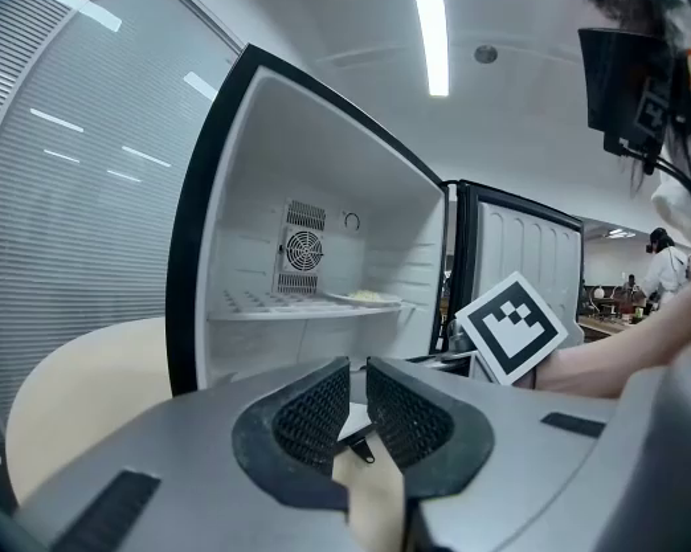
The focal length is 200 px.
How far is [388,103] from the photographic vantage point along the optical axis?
220.3cm

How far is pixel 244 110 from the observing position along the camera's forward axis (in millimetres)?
126

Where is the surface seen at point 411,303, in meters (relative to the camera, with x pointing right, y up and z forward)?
(0.133, -0.058, 0.394)

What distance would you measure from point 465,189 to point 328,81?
8.246ft

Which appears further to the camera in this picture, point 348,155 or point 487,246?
point 487,246

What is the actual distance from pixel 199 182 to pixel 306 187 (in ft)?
0.90

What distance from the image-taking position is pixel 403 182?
1.053 feet

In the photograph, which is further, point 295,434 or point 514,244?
point 514,244

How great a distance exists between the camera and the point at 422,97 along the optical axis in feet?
6.41

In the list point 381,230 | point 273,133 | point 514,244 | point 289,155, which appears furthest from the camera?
point 381,230

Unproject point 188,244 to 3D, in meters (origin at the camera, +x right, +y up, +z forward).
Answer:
(-0.111, 0.020, 0.121)

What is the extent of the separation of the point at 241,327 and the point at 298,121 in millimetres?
339

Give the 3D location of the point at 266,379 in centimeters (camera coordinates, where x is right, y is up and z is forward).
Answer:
(-3.5, -4.7, 8.3)

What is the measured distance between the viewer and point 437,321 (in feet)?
1.18

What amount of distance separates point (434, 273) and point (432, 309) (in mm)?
69

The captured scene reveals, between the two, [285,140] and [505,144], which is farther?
[505,144]

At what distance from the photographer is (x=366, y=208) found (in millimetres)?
469

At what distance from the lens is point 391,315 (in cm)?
42.8

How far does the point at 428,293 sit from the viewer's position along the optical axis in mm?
368

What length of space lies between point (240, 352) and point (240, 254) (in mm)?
179

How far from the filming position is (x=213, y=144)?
119 mm

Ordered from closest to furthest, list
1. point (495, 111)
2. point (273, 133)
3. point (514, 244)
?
point (273, 133) < point (514, 244) < point (495, 111)

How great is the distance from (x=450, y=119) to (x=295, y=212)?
3.15 meters
